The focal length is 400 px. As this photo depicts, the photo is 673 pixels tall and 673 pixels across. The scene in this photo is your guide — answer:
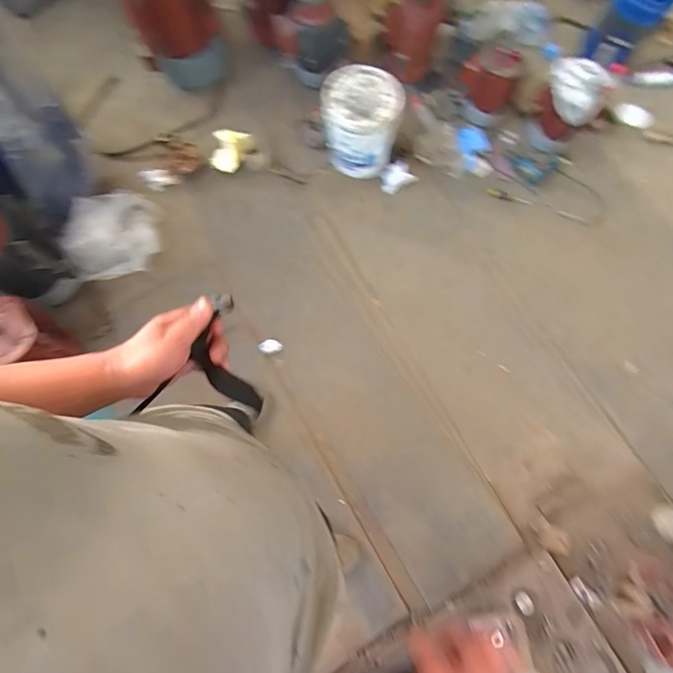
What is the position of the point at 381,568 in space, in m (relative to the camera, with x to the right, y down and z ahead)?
(0.153, 0.789, 1.353)

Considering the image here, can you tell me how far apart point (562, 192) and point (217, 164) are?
5.029 ft

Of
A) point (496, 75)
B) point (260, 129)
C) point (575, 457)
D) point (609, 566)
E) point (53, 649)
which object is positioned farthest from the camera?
point (260, 129)

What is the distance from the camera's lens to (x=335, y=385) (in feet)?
5.265

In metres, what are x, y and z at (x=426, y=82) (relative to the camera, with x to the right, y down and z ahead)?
(0.494, -1.397, 2.192)

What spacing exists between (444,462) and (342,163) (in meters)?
1.325

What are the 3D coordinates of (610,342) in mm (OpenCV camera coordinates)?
(1063, 23, 1547)

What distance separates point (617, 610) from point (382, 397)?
3.361ft

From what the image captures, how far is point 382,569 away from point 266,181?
163.3 centimetres

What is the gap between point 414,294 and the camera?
5.476ft

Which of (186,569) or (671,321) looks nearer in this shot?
(186,569)

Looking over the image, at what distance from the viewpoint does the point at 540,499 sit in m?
1.389

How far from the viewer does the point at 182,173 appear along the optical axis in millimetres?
1823

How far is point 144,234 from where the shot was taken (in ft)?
5.388

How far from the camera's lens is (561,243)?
1626 mm

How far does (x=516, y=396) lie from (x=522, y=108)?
1.238m

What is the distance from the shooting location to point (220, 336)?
1.572 feet

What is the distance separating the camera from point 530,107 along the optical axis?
1.706 metres

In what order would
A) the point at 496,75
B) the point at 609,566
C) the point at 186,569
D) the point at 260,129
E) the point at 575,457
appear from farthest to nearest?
the point at 260,129, the point at 496,75, the point at 575,457, the point at 609,566, the point at 186,569

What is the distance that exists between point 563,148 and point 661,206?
524 millimetres

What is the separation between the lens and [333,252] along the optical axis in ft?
5.558

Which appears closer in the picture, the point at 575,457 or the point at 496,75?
the point at 575,457

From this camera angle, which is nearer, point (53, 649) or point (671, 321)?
point (53, 649)
